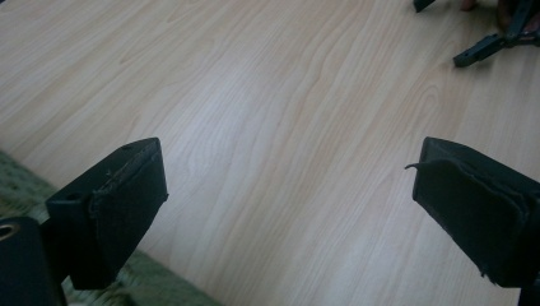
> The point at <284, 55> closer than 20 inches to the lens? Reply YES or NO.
YES
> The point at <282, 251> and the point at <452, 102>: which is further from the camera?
the point at <452, 102>
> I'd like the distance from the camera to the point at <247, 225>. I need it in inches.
9.0 inches
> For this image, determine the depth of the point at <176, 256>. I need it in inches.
8.6 inches
